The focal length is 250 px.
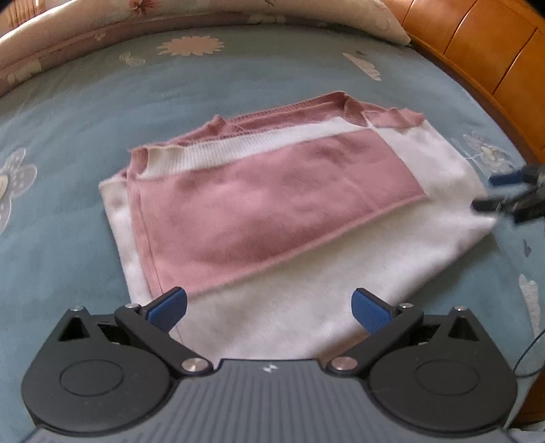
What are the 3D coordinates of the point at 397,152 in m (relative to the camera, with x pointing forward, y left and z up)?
(0.291, -0.167, 0.101)

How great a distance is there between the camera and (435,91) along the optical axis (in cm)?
50.8

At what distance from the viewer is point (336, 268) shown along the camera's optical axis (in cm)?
21.9

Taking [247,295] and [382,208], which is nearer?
[247,295]

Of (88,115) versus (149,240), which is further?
(88,115)

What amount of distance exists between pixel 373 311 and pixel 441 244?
0.197 m

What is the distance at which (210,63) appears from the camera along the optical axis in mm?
387

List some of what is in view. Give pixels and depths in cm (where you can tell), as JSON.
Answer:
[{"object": "bed", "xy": [68, 112], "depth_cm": 28.9}, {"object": "folded pink-and-white garment", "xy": [272, 211], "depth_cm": 22.2}, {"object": "pale quilt", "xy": [211, 8]}]

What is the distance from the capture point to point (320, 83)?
0.389 m

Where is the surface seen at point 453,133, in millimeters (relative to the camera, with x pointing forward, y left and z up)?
(404, -387, 201)

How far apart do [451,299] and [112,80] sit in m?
0.616

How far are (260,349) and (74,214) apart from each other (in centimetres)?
22.9

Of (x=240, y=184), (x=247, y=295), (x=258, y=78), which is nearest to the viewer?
(x=247, y=295)

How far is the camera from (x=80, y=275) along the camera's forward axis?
0.601 feet

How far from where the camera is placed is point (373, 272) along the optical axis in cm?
22.1

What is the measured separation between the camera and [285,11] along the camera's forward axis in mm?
522

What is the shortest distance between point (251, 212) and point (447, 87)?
0.801m

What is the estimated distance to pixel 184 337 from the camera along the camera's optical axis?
0.165 m
